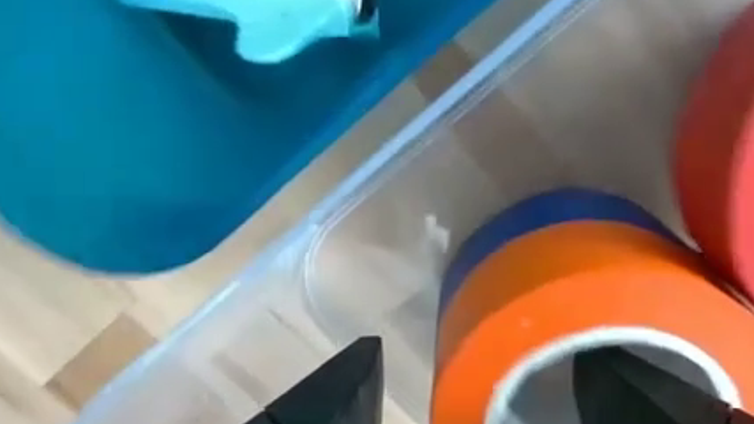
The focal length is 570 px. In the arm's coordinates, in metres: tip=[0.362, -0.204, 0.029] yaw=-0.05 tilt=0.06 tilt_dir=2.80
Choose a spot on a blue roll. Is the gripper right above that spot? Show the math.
Blue roll: pixel (537, 214)
Spot straight below the gripper: (488, 355)
Error right in the image ≈ 0.009 m
Error up in the image ≈ 0.023 m
Image right, in the arm's axes = (cos(yaw), sin(yaw)) = (cos(-0.05), sin(-0.05)) = (0.999, -0.050)
Image up, in the arm's axes = (-sin(yaw), cos(yaw)) = (0.050, 0.999)
Move = error right × image right + error up × image up = 0.009 × (0.999, -0.050) + 0.023 × (0.050, 0.999) = (0.010, 0.023) m
Goal = tip + move = (0.362, -0.204) + (0.010, 0.023) = (0.372, -0.181) m
Distance to move = √(0.010² + 0.023²) = 0.025 m
Lined up (within 0.02 m)? 0.025 ≥ 0.02, so no
